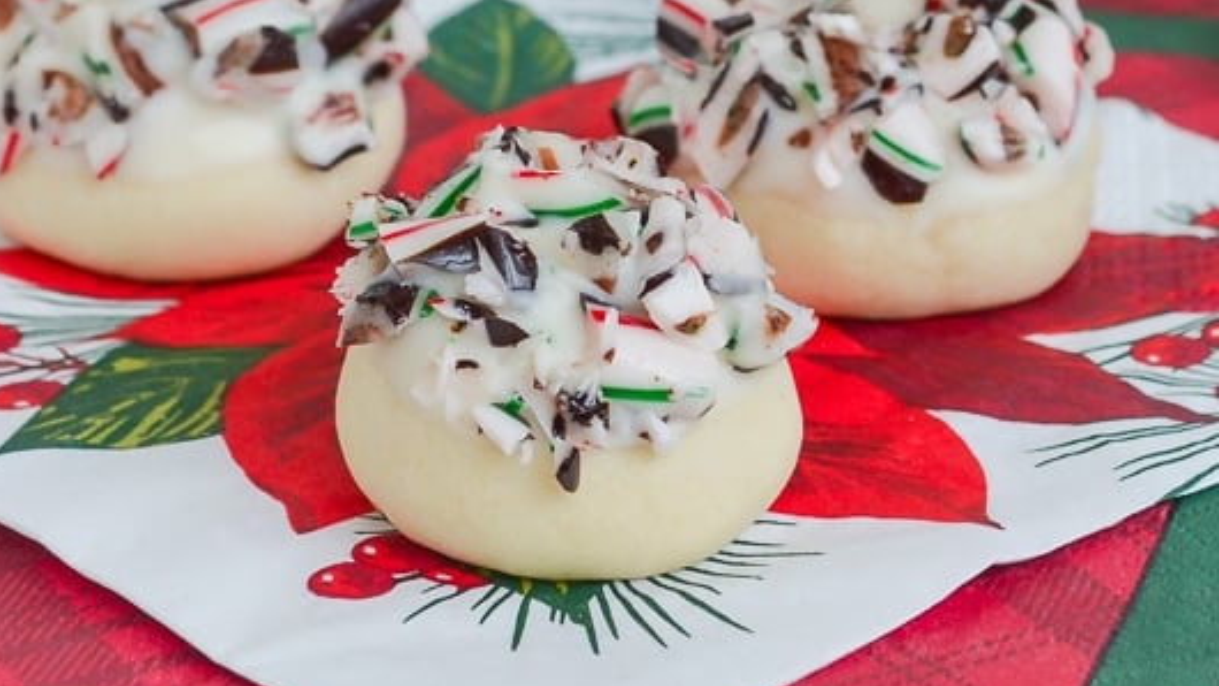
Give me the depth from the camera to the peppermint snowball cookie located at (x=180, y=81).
~40.6cm
